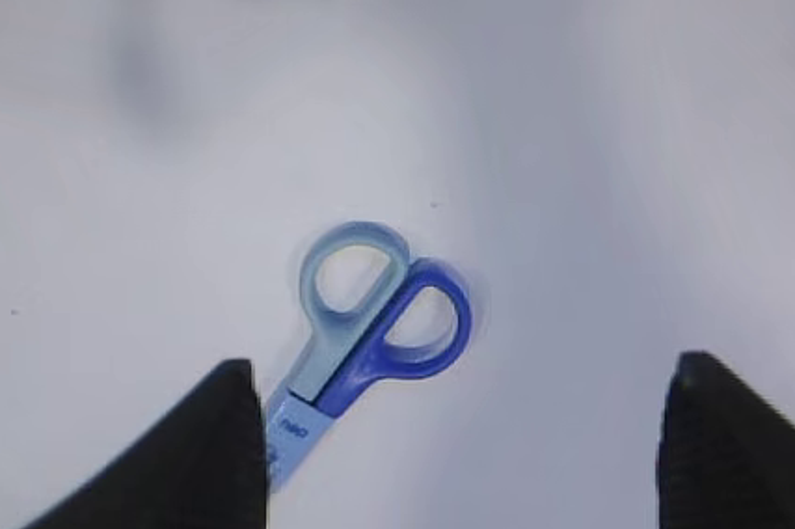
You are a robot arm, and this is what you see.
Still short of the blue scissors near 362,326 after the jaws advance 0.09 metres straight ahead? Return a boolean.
true
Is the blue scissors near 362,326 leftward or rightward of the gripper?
left
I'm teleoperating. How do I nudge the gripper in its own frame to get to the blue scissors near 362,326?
left by 0.026 metres / down by 0.074 metres / forward by 0.128 metres
